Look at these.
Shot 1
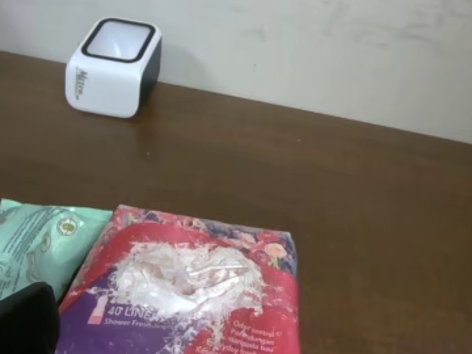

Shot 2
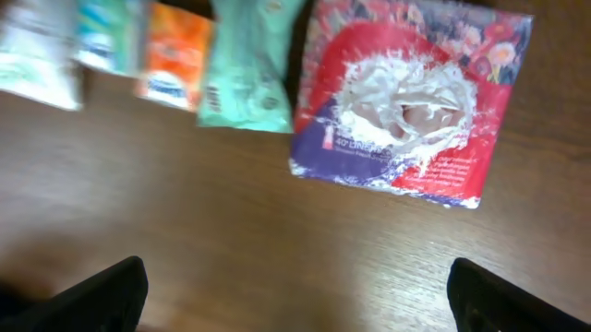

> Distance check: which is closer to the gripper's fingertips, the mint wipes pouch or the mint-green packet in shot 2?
the mint wipes pouch
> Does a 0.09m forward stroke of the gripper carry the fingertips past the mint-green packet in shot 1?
no
